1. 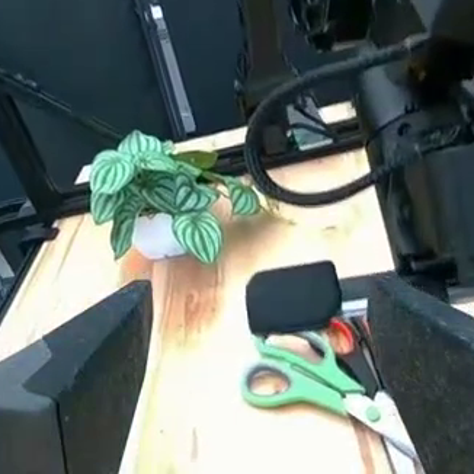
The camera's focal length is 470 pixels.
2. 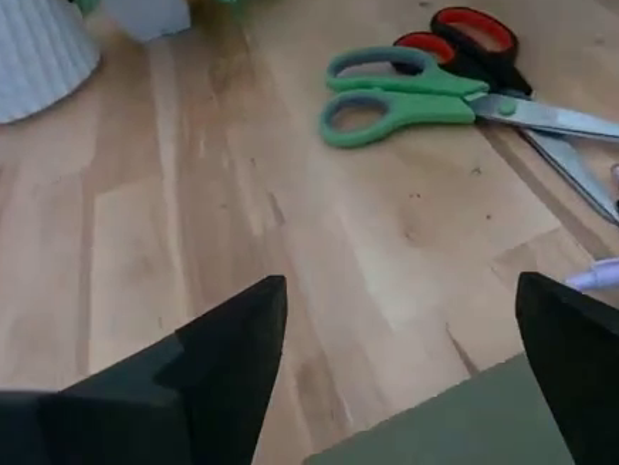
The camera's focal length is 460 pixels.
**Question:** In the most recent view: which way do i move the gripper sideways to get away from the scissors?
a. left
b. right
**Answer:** a.

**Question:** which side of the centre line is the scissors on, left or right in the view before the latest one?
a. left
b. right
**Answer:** b.

